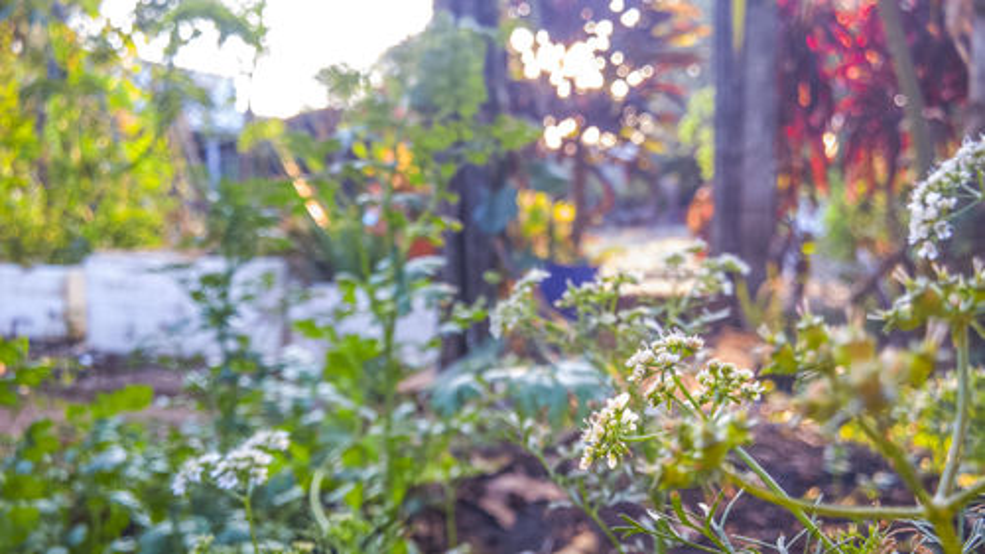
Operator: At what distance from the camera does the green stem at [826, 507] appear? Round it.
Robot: 0.26 m.
